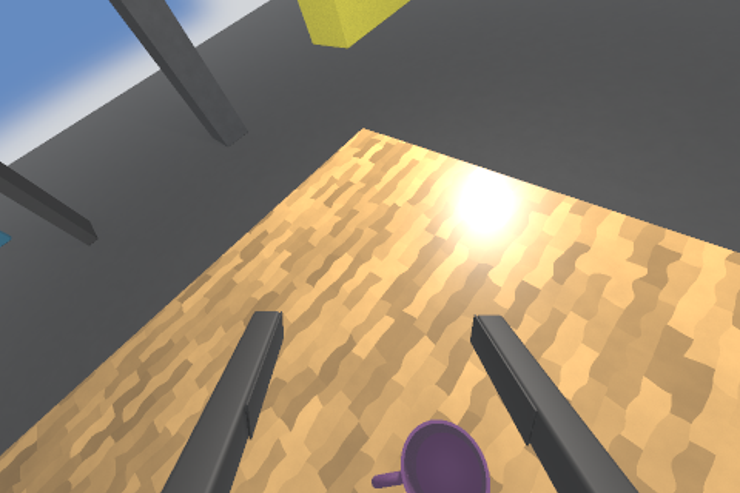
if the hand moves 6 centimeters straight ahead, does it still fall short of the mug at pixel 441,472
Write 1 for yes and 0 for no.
1

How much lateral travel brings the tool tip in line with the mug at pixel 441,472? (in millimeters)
right by 89 millimeters

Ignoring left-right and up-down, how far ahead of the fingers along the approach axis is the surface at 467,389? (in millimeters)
208 millimeters

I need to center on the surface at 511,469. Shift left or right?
right

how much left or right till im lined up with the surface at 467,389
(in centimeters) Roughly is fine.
right by 13 centimeters

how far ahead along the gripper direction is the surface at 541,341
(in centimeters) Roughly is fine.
23 centimeters

